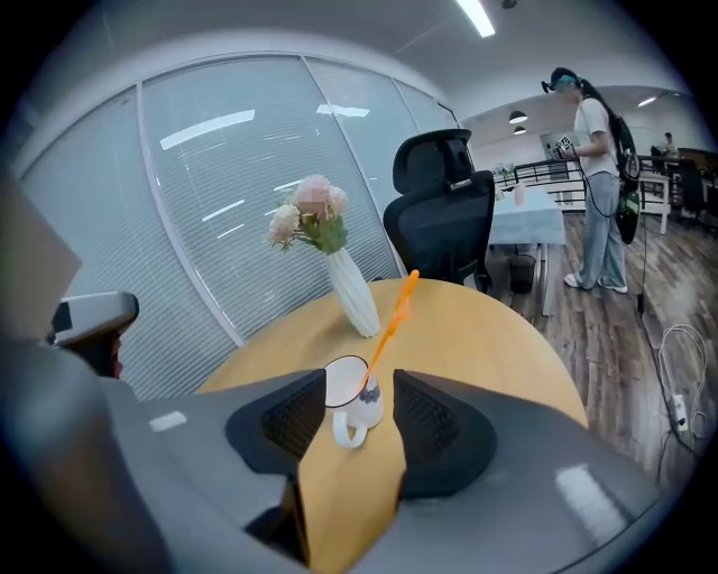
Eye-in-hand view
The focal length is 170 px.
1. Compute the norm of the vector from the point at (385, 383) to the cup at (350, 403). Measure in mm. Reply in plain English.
The distance separating the point at (385, 383) and the cup at (350, 403) is roughly 111 millimetres.
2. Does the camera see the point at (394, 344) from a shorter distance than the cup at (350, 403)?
No
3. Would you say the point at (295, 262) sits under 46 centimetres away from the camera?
No
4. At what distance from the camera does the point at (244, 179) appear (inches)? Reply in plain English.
The depth of the point at (244, 179) is 25 inches.
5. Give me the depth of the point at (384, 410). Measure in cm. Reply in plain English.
Relative to the camera, the point at (384, 410) sits at a depth of 22 centimetres.
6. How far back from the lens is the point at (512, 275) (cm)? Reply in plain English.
The point at (512, 275) appears at a camera distance of 122 centimetres.
